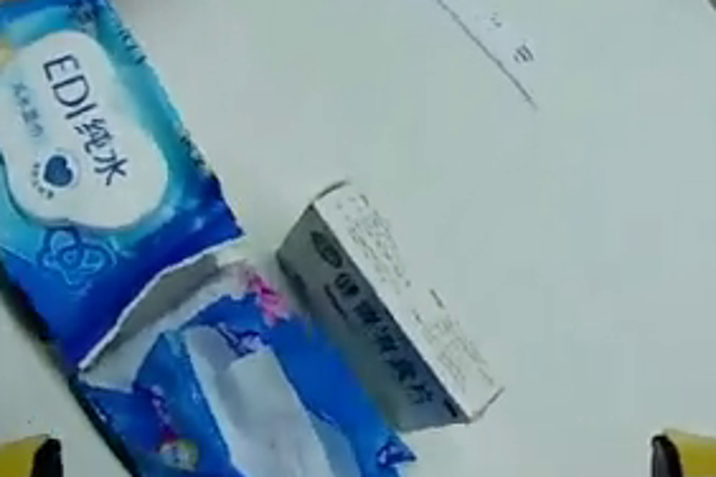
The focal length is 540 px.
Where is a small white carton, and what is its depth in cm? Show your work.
Pixel: (389, 303)
Opposite edges: (305, 209), (465, 422)
Span in pixels = sqrt((465 - 305)**2 + (422 - 209)**2) = 266 px
Physical span ~ 11.5 cm
Distance from the camera = focal length * physical span / span in pixels = 540 * 11.5 / 266 = 23.3 cm
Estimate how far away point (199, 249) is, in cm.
22.4
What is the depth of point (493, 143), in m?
0.366
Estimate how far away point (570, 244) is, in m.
0.355
